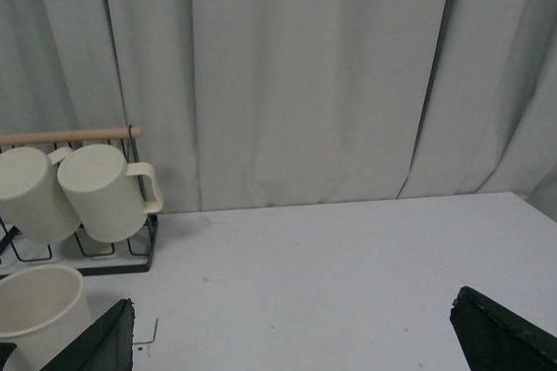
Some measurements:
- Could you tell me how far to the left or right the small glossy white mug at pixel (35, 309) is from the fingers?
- 22.7 cm left
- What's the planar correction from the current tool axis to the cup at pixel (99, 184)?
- 16.5 cm left and 11.3 cm down
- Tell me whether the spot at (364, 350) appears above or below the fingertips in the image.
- Below
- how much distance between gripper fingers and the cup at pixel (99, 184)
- 36.2 cm
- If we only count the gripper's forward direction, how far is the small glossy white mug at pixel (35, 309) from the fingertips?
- 22.4 cm
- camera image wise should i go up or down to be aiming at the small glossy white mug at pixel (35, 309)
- Down
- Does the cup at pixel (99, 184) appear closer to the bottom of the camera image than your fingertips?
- No
